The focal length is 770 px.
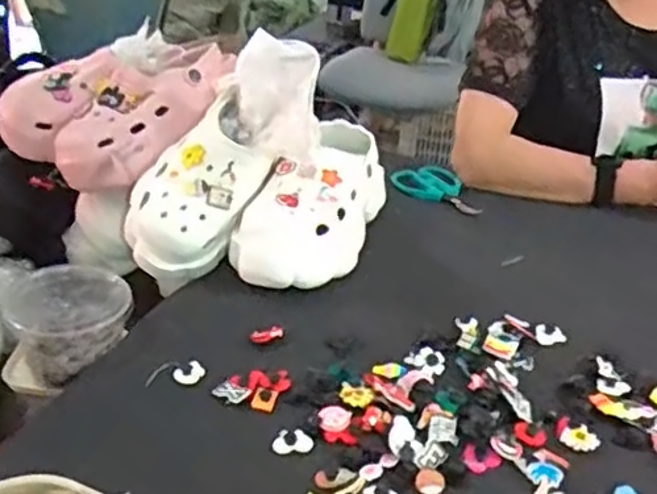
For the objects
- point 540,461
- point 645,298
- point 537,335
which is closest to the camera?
point 540,461

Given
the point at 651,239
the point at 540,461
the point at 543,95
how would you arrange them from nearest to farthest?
the point at 540,461, the point at 651,239, the point at 543,95

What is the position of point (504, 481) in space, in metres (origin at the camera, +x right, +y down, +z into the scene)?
(0.131, 0.174, 0.571)

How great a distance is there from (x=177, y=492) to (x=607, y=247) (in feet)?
1.877

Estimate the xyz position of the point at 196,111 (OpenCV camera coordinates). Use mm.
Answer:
(-155, -159, 910)

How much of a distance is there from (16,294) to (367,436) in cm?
38.1

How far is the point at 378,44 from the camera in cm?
257.8

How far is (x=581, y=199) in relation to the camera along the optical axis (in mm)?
962

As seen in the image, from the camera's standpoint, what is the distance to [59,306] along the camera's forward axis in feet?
2.348

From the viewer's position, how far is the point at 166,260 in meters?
0.775

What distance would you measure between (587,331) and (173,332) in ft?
1.279

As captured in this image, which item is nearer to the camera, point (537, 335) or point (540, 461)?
point (540, 461)

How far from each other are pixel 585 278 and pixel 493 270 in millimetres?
97

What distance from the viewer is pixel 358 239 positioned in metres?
0.826

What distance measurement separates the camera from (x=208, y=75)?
921 millimetres

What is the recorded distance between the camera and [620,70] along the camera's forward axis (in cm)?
104.4

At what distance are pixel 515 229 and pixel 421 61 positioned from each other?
167.7 cm

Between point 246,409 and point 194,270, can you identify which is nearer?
point 246,409

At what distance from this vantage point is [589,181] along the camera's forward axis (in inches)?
37.72

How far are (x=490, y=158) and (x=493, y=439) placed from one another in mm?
472

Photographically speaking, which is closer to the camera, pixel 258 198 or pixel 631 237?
pixel 258 198

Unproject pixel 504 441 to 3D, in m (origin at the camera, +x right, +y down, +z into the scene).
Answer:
(0.136, 0.150, 0.594)

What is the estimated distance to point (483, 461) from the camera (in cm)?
58.4
